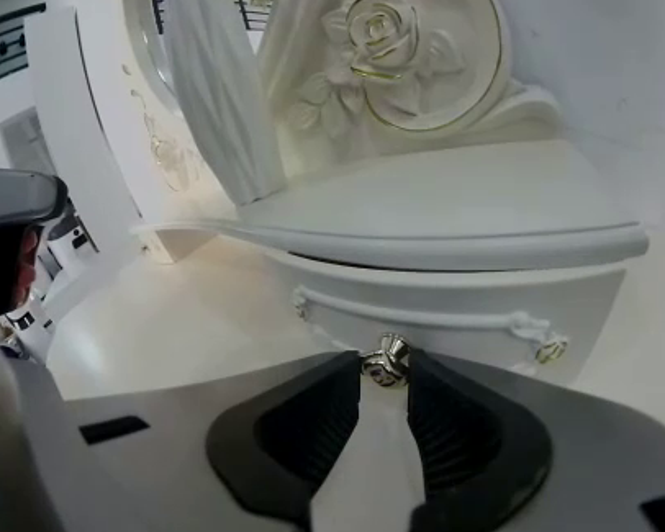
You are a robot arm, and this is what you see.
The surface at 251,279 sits 30.5 cm from the camera.
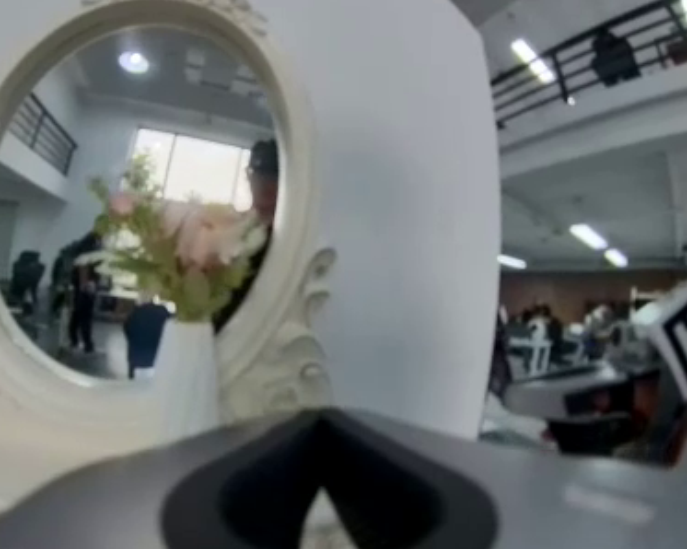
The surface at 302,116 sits 37.4 cm from the camera.
